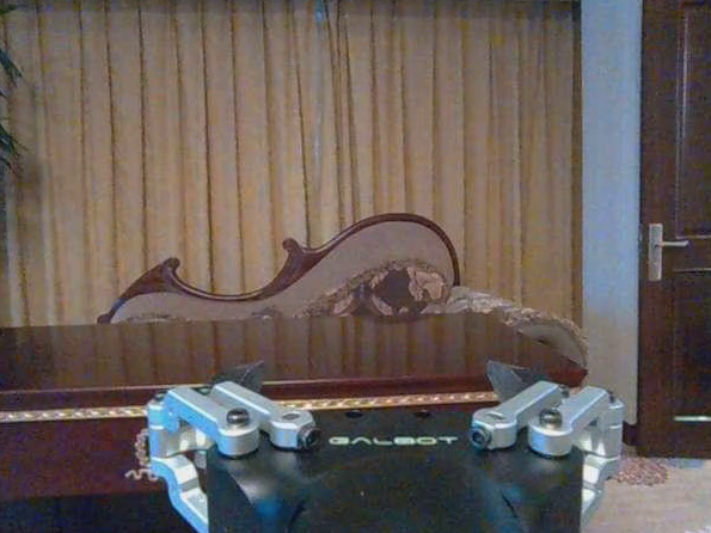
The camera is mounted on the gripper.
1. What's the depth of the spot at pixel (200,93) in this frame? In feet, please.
~8.7 ft
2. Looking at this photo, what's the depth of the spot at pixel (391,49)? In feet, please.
~8.9 ft
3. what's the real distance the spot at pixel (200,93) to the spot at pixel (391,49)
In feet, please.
~3.7 ft
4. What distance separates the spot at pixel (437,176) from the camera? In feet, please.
~9.2 ft
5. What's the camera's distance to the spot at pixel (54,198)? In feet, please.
~8.6 ft
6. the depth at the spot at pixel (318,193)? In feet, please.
~8.9 ft
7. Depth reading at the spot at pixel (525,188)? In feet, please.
~9.3 ft
